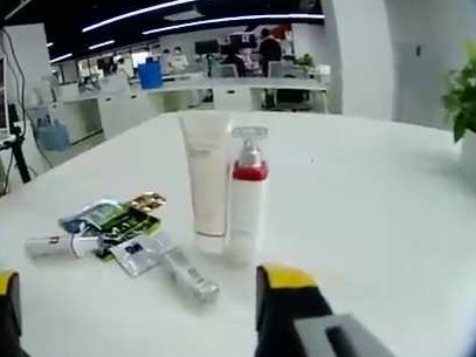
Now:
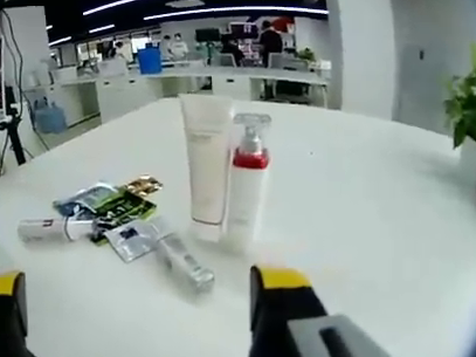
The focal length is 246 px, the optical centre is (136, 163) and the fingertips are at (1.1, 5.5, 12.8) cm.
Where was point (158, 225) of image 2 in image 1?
[162, 239]
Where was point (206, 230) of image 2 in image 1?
[209, 242]
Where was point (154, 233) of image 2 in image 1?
[159, 247]
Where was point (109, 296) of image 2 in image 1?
[115, 310]
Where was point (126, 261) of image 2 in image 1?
[132, 276]
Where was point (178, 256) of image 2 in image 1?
[182, 269]
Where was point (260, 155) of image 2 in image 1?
[259, 167]
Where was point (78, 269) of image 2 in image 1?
[85, 285]
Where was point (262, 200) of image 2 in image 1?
[263, 212]
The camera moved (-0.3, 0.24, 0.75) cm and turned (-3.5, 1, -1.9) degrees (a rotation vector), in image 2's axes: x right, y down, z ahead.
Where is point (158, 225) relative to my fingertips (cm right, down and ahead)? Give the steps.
In image 1: (162, 239)
Lens distortion: small
Corrected for the turn = (162, 239) rotated by (3.5, -1, 1.9) degrees = (155, 223)
Shift in x = 155 - 158 = -3 px, too small to triangulate
Depth ~ 30.9 cm
Right of the camera = (x - centre x) * depth / focal length = (158 - 136) * 30.9 / 246 = 2.8 cm
Down from the camera = (y - centre y) * depth / focal length = (225 - 163) * 30.9 / 246 = 7.8 cm
From the fingertips = (right, down, depth) - fingertips = (2.8, 7.8, 30.9) - (1.1, 5.5, 12.8) = (1.7, 2.3, 18.1) cm
Between the fingers? no
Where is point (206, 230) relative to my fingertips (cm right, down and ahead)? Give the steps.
In image 1: (209, 242)
Lens distortion: small
Corrected for the turn = (209, 242) rotated by (3.5, -1, 1.9) degrees = (201, 228)
Shift in x = 201 - 206 = -5 px, too small to triangulate
Depth ~ 29.6 cm
Right of the camera ~ 8.8 cm
Down from the camera ~ 8.4 cm
From the fingertips = (right, down, depth) - fingertips = (8.8, 8.4, 29.6) - (1.1, 5.5, 12.8) = (7.7, 2.9, 16.8) cm
Between the fingers? no
